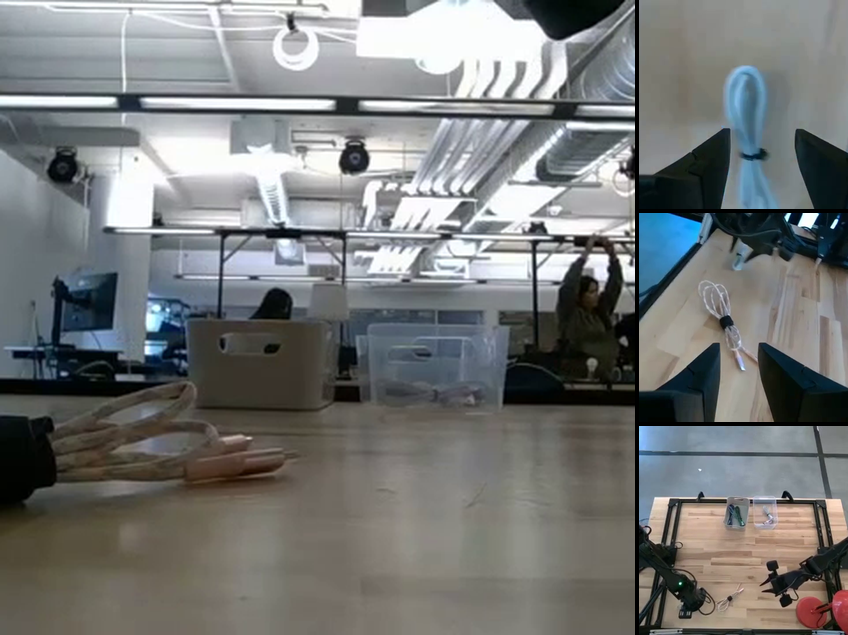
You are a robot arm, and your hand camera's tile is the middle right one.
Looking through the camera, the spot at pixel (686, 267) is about 42.1 centimetres away.
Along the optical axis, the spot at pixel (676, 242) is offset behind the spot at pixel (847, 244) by 151.1 centimetres.
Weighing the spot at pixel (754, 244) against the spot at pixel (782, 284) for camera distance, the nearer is the spot at pixel (754, 244).
